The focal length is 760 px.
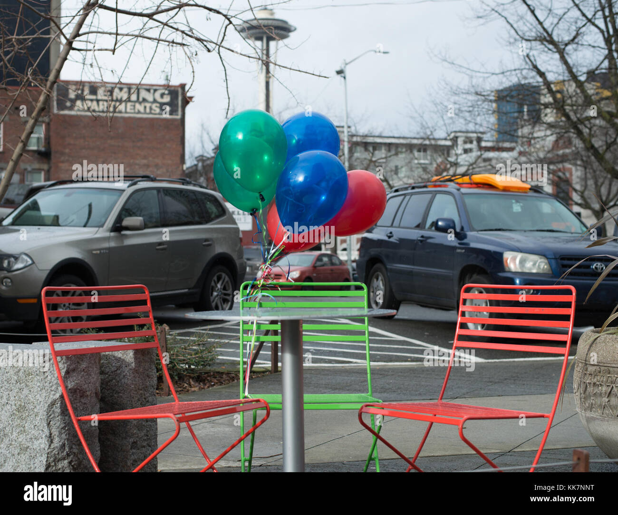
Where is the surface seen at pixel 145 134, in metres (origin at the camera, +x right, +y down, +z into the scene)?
(-10.66, -8.01, 49.66)

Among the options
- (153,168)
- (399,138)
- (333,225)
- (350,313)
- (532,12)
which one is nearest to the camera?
(350,313)

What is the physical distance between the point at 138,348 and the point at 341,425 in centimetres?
203

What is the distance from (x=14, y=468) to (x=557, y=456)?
3.00 meters

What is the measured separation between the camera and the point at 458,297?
31.9ft

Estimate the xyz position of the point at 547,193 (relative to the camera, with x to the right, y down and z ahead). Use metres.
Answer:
(3.48, -0.93, 11.08)

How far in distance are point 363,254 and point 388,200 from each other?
3.18ft

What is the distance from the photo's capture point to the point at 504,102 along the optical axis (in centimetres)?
1798

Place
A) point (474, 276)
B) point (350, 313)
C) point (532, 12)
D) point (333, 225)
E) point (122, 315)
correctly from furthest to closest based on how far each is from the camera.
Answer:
point (532, 12), point (122, 315), point (474, 276), point (333, 225), point (350, 313)

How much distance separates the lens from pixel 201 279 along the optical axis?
431 inches

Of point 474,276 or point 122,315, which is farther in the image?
point 122,315

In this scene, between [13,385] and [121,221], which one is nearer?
[13,385]

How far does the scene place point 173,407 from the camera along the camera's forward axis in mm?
3512

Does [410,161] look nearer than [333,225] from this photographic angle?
No

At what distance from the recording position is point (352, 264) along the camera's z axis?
33906 millimetres

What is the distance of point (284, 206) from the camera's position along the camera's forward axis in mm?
4211

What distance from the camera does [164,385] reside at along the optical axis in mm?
6441

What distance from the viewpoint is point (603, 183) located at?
29438 millimetres

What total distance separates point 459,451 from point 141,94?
48.2m

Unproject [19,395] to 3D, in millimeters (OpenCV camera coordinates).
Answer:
(-1350, 645, 3545)

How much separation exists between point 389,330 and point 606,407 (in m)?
7.57

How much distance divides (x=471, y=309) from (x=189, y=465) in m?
1.86

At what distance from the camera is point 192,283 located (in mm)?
10758
